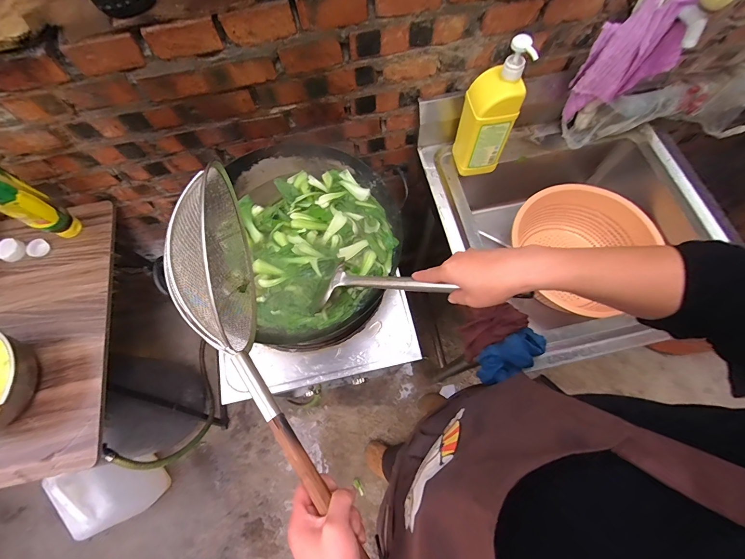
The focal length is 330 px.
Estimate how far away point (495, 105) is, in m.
0.632
